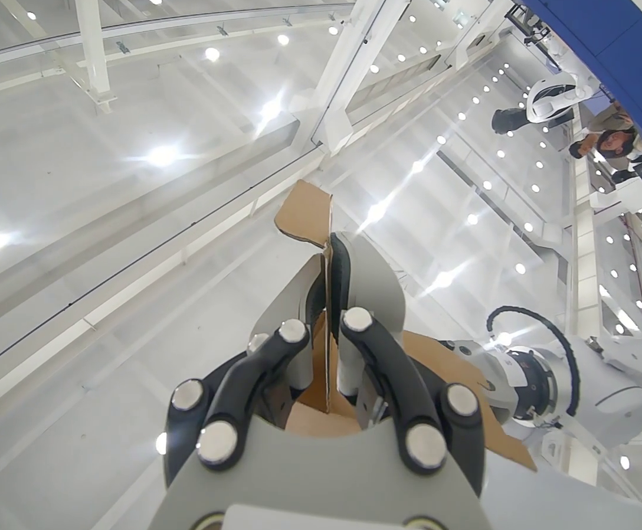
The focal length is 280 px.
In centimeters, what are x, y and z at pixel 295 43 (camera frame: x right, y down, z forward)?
(-44.7, -452.8, 546.6)

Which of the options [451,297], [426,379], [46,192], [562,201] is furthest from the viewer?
[562,201]

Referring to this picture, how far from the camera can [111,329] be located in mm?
3819

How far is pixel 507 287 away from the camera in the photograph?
5.873m

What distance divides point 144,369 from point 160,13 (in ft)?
17.748

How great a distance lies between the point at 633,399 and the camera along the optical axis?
0.790 feet

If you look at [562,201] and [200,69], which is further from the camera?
[562,201]

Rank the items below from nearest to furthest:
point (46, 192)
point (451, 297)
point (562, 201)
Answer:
1. point (46, 192)
2. point (451, 297)
3. point (562, 201)

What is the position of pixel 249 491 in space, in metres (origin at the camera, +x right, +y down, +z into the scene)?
(-0.013, 0.044, 0.054)

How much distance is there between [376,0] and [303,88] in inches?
74.25

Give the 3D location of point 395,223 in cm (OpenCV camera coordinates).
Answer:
(160.9, -84.6, 568.1)

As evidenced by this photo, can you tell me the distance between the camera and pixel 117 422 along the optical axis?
3.624 meters

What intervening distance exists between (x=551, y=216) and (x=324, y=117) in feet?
19.445

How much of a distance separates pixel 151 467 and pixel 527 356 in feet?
15.993

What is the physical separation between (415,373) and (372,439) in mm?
21

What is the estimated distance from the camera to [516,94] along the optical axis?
7457mm

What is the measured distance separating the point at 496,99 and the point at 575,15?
881.2 cm

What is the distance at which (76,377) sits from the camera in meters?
3.597

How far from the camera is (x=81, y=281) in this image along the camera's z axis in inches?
140.89

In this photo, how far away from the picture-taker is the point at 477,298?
5537 mm

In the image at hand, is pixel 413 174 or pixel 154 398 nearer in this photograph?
pixel 154 398

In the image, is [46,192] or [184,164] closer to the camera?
[46,192]

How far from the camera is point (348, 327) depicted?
8.6 cm
